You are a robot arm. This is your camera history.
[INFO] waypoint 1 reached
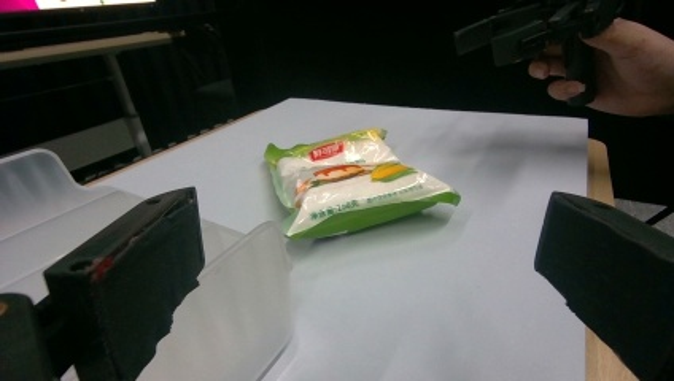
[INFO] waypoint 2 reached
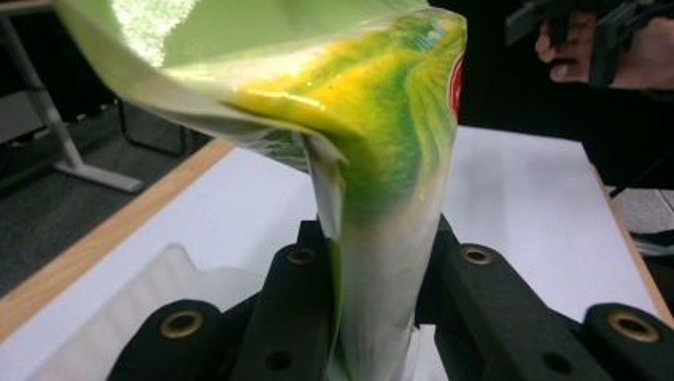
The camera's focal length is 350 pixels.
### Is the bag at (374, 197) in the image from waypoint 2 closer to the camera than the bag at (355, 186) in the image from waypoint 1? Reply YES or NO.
YES

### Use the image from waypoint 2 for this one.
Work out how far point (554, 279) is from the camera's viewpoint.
32.4 centimeters

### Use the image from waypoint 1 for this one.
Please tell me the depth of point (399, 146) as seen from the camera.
44.2 centimeters

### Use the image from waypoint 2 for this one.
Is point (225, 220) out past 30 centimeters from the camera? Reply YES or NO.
YES

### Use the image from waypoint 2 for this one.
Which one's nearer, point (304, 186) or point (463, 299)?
point (463, 299)

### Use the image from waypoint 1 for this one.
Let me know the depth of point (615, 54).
30.5 centimeters

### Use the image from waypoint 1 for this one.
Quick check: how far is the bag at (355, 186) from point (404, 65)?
64.5 centimeters

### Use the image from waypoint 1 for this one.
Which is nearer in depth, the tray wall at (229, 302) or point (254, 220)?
the tray wall at (229, 302)

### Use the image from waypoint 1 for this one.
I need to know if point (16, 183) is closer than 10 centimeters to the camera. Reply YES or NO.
NO

